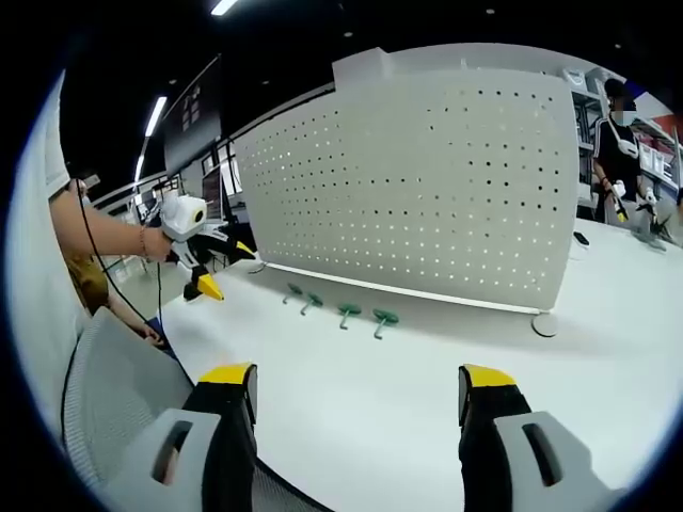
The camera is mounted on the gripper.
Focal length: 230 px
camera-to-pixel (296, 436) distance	18.5 centimetres.
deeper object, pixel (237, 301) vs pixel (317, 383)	Pixel (237, 301).
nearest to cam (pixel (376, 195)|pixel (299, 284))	Pixel (376, 195).
